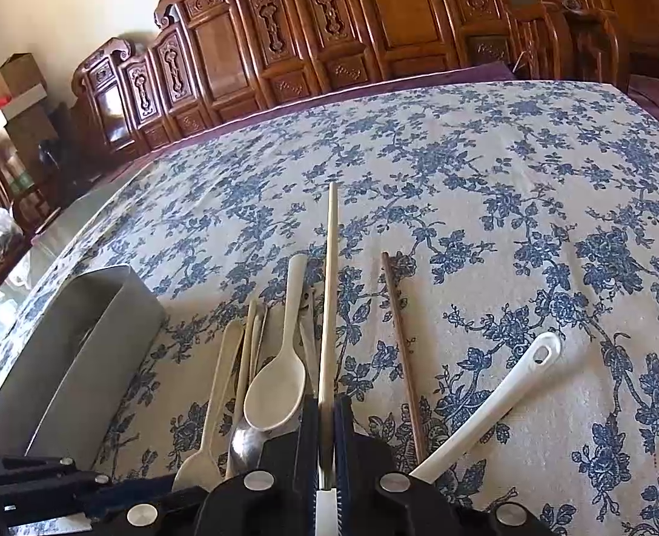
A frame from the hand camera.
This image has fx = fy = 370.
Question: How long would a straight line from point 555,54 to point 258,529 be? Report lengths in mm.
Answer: 787 millimeters

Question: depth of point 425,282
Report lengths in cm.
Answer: 23.6 centimeters

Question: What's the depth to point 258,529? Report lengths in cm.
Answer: 6.2 centimeters

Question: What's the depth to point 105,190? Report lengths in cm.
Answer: 82.1 centimeters

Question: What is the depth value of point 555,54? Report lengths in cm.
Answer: 52.2 centimeters

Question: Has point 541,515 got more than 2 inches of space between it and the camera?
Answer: yes

